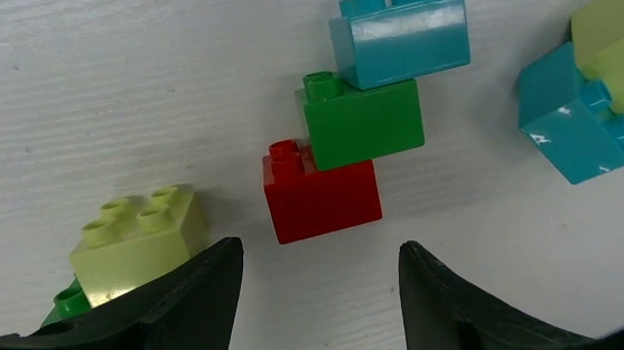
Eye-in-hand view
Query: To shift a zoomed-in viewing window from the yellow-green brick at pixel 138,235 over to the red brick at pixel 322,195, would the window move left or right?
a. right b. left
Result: a
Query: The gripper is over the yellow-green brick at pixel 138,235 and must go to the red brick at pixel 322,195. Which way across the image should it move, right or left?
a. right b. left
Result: a
